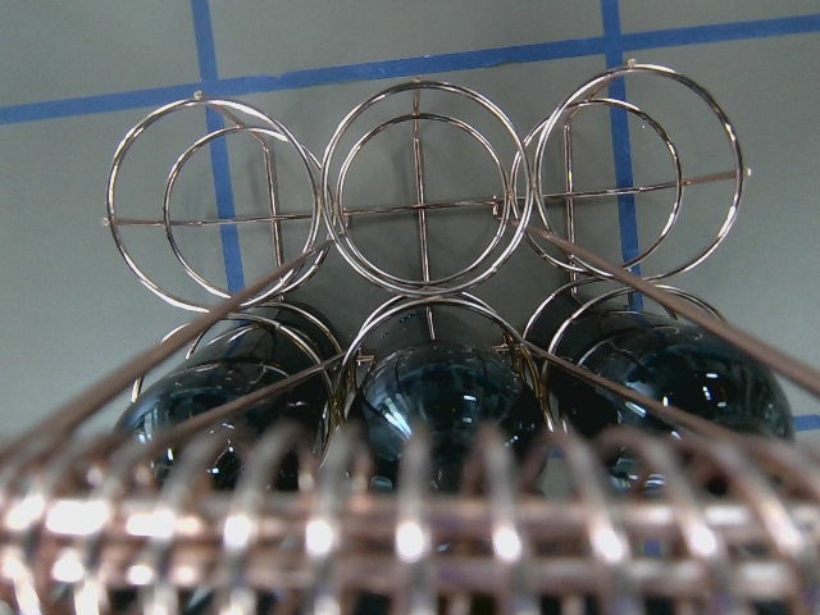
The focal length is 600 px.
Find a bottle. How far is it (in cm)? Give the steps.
Position in the image: (451, 387)
Endpoints: (370, 448), (516, 375)
Size in pixels = sqrt((516 - 370)^2 + (448 - 375)^2) = 163 px
Actual size: about 5.5 cm
Distance from the camera = focal length * actual size / size in pixels = 600 * 5.5 / 163 = 20.2 cm
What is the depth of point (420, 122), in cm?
34.8
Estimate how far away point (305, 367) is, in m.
0.24
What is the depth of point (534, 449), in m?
0.20
